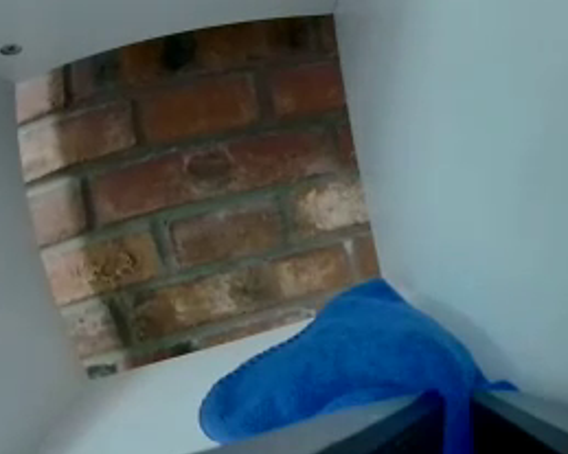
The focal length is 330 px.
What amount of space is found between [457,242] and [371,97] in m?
0.10

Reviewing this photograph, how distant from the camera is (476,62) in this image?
0.07 m

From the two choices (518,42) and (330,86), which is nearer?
(518,42)

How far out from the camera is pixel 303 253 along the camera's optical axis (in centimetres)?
34.5

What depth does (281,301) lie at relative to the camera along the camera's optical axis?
0.35 meters

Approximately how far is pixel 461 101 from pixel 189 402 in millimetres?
214

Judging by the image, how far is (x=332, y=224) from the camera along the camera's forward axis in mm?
340

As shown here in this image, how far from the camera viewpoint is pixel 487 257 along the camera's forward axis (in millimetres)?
97

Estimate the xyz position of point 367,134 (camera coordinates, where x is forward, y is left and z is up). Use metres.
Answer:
(0.206, -0.049, 0.059)

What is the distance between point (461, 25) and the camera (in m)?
0.08

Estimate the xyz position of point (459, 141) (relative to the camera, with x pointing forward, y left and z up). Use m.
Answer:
(0.103, -0.059, 0.032)

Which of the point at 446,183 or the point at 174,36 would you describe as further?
the point at 174,36

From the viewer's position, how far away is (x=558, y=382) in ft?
0.23

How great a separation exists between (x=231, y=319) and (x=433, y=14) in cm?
32.5

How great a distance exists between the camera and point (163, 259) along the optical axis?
0.35 meters

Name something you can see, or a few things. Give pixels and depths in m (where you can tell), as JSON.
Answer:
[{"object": "brick wall", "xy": [196, 191], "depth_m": 0.339}, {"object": "cloth", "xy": [343, 360]}, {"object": "white wall panel", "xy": [492, 117], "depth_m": 0.072}, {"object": "shelf", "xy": [112, 435]}]

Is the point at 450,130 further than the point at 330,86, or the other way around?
the point at 330,86

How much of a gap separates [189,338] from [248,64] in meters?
0.27
